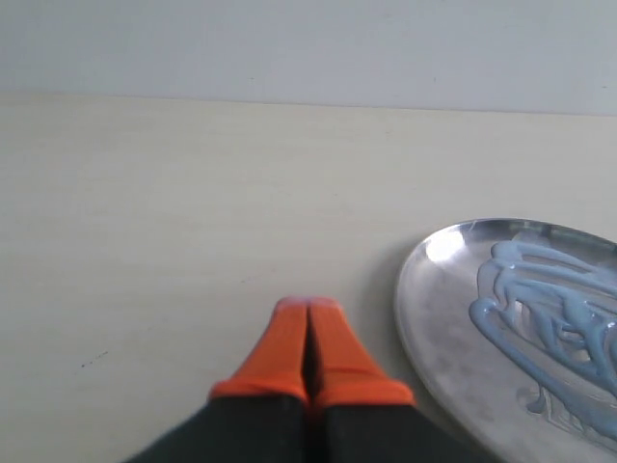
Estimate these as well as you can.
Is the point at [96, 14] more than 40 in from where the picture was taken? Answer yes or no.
No.
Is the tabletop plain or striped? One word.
Plain
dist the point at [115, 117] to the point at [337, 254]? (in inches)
13.7
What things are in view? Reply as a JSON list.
["table", "round tray", "blue-grey looped object", "gripper fingers", "wall"]
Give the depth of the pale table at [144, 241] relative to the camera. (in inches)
15.5
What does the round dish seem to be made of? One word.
Metal
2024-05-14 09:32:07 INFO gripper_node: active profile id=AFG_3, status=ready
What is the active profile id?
The active profile id is AFG_3.
